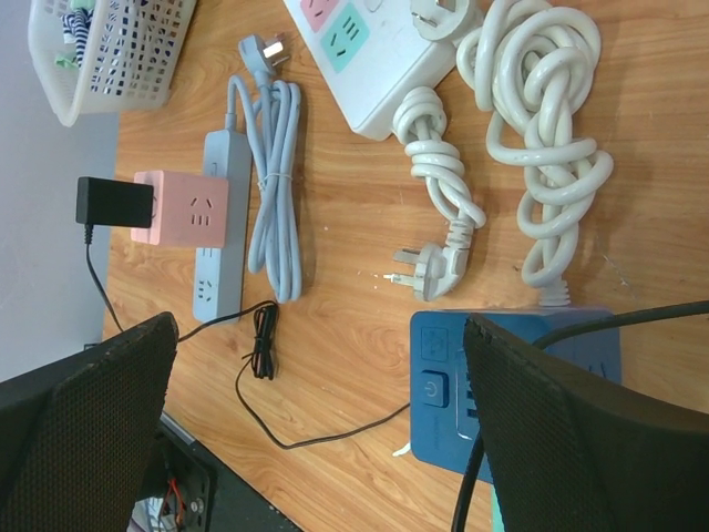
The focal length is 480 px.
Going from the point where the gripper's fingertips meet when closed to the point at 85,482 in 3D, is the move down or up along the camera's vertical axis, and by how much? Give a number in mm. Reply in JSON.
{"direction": "down", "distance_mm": 25}

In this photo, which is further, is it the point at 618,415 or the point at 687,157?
the point at 687,157

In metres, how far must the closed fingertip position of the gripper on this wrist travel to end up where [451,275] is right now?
0.132

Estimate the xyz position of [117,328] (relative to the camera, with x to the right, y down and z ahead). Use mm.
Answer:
(-327, 86, 645)

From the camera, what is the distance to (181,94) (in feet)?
1.730

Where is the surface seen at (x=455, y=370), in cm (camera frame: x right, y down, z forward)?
(3.7, 3.9, 17.7)

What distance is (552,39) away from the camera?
217 millimetres

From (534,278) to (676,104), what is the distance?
0.312ft

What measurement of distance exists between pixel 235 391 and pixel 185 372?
9.8cm

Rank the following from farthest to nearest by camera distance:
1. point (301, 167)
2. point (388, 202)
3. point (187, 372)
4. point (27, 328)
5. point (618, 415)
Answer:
1. point (27, 328)
2. point (187, 372)
3. point (301, 167)
4. point (388, 202)
5. point (618, 415)

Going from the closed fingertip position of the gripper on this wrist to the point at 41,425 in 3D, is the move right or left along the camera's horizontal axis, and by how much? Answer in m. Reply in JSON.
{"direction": "left", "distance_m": 0.042}

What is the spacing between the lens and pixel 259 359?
393mm

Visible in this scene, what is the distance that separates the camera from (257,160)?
0.363m

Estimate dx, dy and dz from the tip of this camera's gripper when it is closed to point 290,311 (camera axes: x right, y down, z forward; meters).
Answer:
(-0.041, 0.019, 0.237)

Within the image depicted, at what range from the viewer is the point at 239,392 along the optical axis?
436 mm

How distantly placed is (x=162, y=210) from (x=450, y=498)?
0.284 metres

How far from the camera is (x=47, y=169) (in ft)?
2.154

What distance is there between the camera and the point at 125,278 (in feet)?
2.059

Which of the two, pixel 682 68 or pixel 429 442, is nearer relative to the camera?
pixel 429 442

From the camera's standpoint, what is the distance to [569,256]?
216 millimetres

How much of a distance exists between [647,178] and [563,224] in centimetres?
4.7

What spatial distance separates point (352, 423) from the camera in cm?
33.7

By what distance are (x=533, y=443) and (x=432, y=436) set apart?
91mm

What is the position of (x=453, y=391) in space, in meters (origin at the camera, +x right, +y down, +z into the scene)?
(0.036, 0.046, 0.177)

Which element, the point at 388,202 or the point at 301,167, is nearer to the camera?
the point at 388,202

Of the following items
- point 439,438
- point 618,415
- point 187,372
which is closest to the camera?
point 618,415

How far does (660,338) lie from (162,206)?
0.330m
